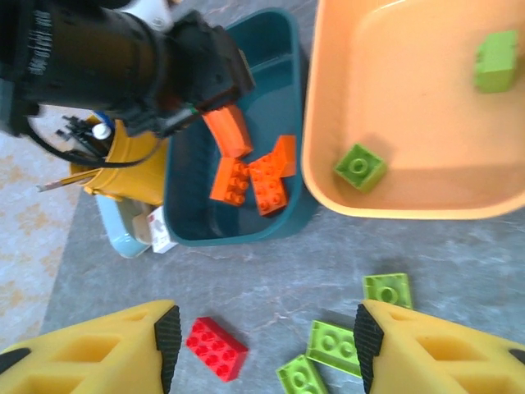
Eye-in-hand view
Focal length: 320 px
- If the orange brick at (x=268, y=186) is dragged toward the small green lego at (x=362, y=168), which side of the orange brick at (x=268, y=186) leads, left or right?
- right
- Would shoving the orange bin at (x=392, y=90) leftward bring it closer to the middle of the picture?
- yes
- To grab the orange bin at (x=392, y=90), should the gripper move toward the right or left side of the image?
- right
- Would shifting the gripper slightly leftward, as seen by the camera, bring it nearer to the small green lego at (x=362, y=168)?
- no
